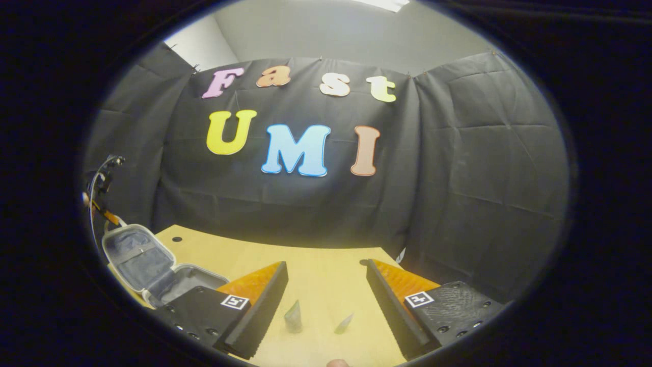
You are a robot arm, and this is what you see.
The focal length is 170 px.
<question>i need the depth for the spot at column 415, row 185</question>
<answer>890 mm</answer>
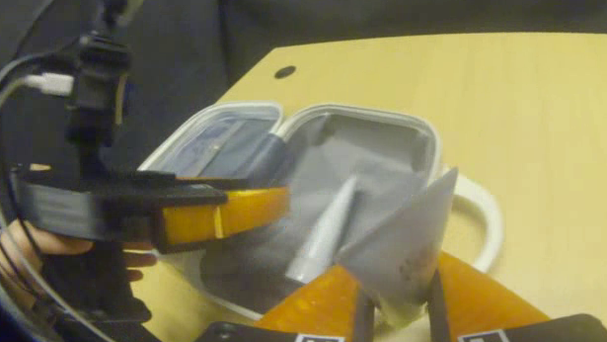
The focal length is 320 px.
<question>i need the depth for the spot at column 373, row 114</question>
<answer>396 mm</answer>
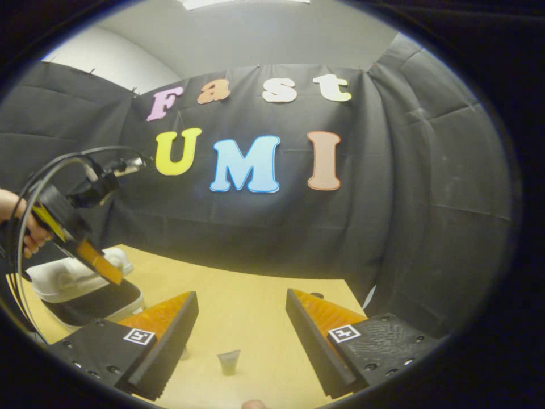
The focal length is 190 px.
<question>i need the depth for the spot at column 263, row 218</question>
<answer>815 mm</answer>
